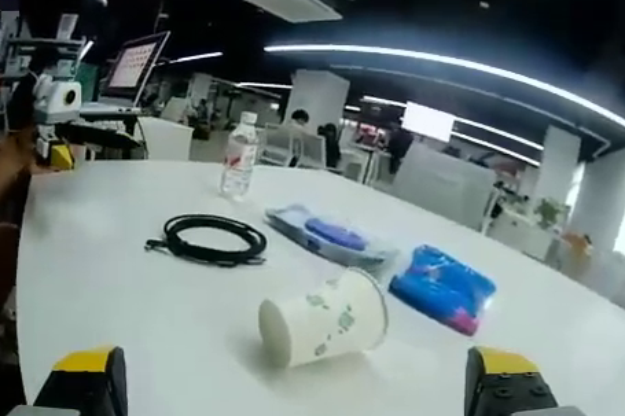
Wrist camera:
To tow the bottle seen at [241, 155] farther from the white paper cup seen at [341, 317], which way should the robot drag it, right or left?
Left.

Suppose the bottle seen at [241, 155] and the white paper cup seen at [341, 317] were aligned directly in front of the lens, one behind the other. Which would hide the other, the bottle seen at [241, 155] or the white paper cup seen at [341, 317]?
The white paper cup.

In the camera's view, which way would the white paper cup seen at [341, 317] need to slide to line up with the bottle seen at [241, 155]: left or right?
Left.

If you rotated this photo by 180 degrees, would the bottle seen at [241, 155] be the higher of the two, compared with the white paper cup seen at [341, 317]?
No.

